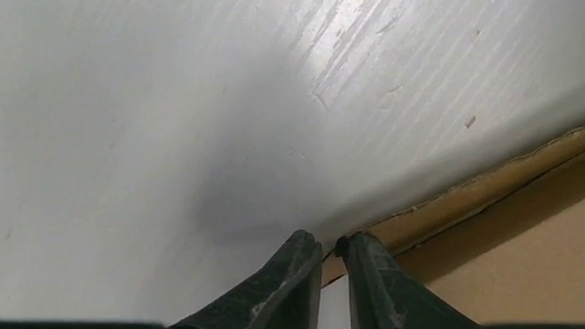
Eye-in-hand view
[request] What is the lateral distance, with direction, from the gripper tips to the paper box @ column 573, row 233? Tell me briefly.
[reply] About 2.9 inches to the right.
